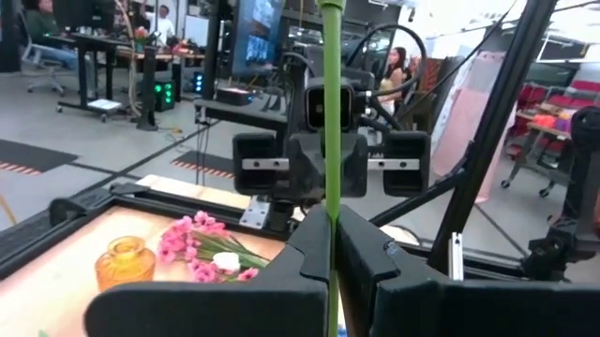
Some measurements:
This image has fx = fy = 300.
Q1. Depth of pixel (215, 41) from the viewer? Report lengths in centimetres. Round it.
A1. 122

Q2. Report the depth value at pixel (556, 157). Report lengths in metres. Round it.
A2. 4.61

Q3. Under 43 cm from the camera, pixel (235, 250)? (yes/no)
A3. no

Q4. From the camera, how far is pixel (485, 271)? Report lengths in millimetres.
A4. 692

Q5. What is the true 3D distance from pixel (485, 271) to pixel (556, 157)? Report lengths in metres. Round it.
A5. 5.25

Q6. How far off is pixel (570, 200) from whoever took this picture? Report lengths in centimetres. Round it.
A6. 66

